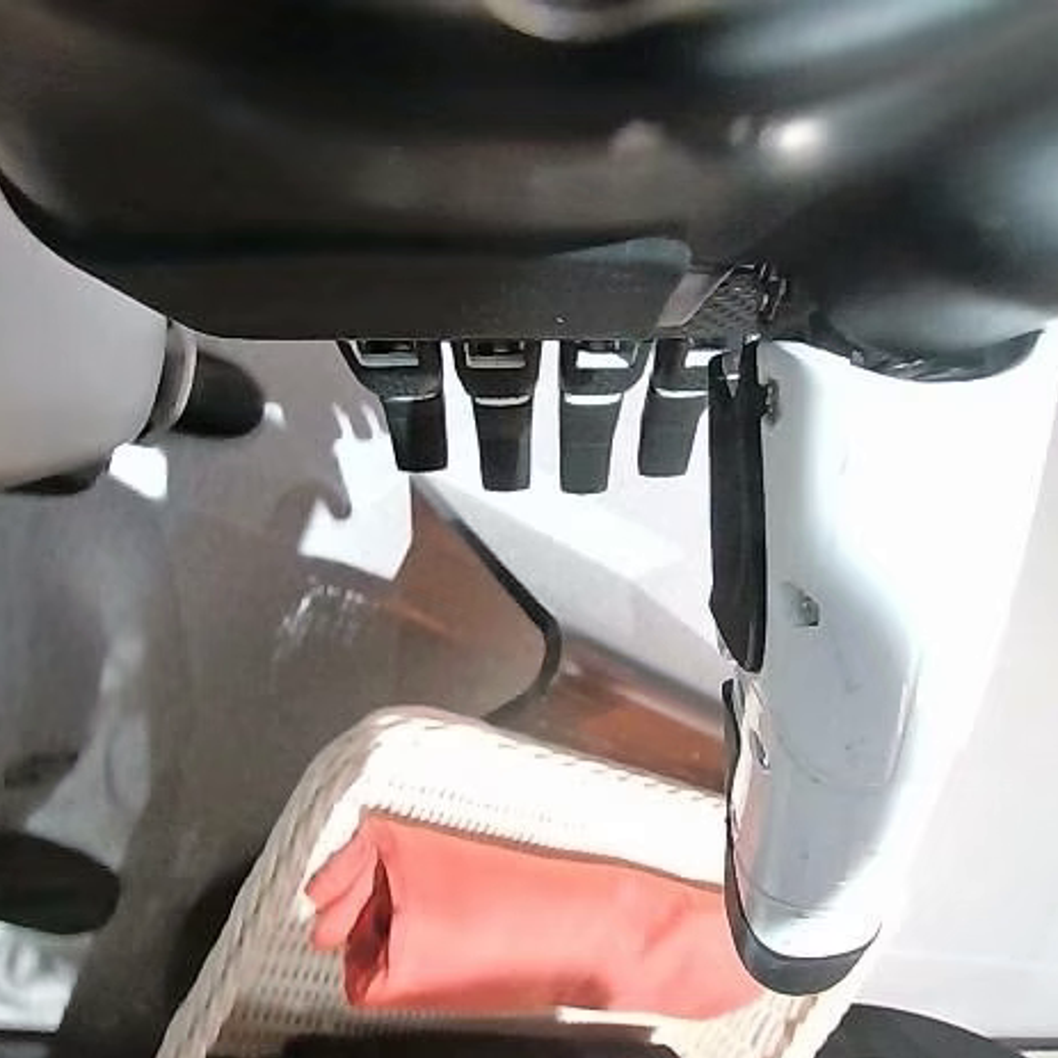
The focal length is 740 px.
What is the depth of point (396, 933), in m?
0.281
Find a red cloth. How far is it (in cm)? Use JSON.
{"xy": [455, 924], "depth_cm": 28.9}
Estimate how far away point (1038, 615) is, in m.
1.051
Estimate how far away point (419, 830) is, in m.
0.299
